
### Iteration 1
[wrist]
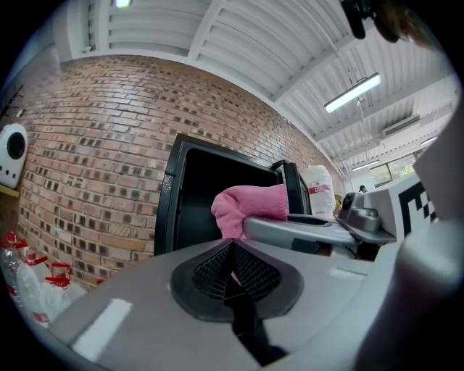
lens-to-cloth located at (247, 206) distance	12.1 cm

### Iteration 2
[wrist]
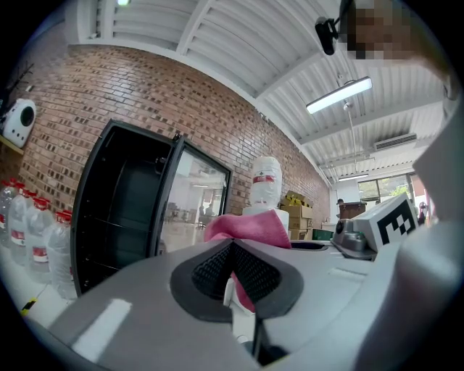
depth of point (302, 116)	193.9 cm
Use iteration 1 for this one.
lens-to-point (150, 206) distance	46.3 cm
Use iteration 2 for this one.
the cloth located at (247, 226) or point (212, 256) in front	Point (212, 256)
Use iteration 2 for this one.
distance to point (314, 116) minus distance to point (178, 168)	141.2 cm
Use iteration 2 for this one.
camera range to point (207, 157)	55.8 cm
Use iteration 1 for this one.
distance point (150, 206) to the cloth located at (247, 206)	54.6 cm
